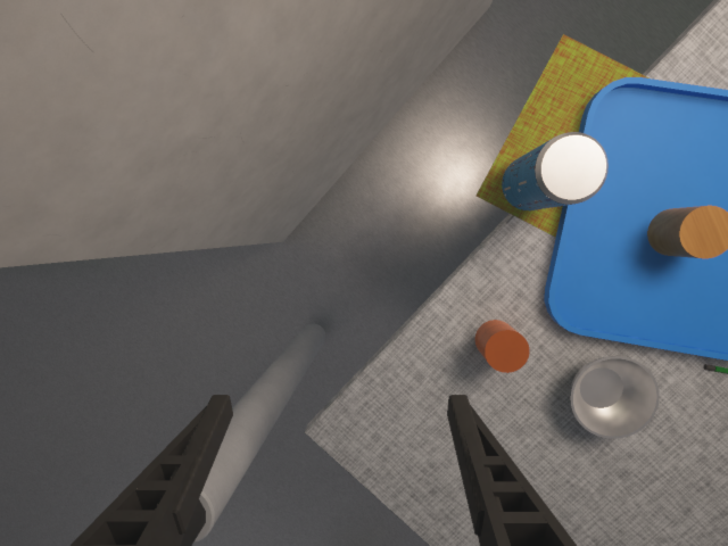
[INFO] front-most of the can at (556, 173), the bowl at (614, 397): The can.
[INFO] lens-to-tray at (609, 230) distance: 490 mm.
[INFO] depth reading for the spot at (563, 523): 535 mm.
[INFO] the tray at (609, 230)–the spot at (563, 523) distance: 387 mm.
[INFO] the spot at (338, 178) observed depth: 1417 mm.
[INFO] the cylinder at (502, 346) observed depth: 462 mm.
